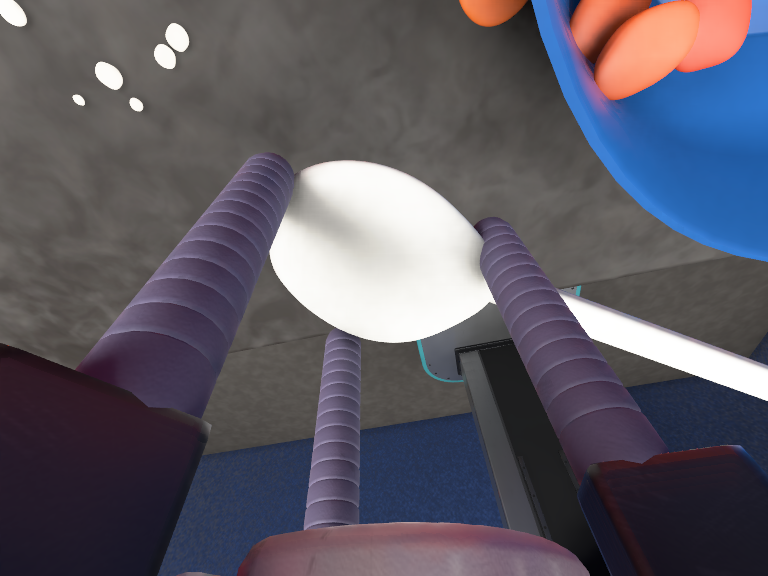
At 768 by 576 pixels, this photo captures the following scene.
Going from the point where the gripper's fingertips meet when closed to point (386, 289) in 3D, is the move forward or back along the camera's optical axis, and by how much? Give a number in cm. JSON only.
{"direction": "back", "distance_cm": 1.8}

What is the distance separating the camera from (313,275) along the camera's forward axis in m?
0.124

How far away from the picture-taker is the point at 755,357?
1.607m

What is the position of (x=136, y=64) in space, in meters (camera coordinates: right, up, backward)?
(-0.155, 0.140, -0.209)

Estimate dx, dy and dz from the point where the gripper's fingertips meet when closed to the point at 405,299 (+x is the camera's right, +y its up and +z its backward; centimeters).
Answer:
(1.4, -1.9, 1.5)

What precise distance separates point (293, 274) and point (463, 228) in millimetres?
64

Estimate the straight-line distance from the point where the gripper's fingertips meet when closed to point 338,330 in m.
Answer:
0.042

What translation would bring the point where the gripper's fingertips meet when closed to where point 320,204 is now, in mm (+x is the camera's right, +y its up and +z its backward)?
(-15, 12, 32)

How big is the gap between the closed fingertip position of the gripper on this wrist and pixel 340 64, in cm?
15.0

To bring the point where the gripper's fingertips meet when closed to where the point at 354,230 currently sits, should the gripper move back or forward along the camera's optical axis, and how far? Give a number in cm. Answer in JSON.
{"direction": "back", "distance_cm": 3.0}

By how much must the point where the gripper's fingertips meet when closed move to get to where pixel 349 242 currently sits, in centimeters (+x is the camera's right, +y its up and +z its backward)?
(-0.6, 0.1, 2.8)

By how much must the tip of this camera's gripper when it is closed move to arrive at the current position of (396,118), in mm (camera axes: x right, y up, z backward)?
(14, 105, -95)

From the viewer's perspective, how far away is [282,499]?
1.711 m

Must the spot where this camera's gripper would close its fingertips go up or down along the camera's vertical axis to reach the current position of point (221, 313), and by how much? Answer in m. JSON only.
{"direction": "down", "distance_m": 0.019}

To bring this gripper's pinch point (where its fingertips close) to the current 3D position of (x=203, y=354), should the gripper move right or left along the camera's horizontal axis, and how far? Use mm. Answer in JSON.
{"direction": "left", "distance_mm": 21}

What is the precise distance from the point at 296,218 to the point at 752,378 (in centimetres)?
21.2

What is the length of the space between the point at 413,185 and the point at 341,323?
6.4cm

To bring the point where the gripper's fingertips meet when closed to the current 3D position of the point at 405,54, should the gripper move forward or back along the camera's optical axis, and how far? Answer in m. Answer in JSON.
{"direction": "forward", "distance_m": 0.072}

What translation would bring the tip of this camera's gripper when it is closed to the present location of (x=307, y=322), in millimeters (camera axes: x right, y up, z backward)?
(-76, -51, -216)

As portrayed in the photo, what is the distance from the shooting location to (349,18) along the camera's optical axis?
20.0cm
